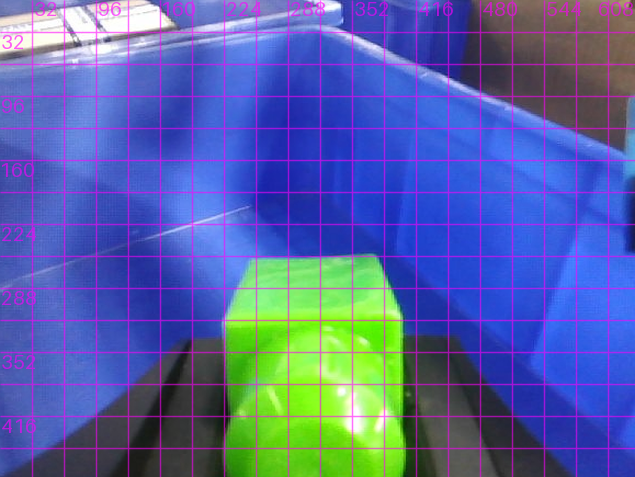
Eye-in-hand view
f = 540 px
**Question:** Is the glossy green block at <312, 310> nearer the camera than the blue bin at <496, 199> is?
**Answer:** Yes

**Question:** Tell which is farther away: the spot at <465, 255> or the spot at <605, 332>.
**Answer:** The spot at <465, 255>

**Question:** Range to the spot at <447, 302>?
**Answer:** Approx. 403 mm

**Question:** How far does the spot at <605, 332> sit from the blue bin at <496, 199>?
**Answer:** Approx. 95 mm

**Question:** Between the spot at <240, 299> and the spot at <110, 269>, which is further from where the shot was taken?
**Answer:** The spot at <110, 269>

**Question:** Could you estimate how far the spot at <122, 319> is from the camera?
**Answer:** Approx. 391 mm

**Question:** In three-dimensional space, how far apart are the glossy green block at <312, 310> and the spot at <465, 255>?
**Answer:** Approx. 300 mm

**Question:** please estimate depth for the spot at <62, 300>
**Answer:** Approx. 406 mm

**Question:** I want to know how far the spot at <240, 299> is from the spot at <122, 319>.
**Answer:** Approx. 317 mm

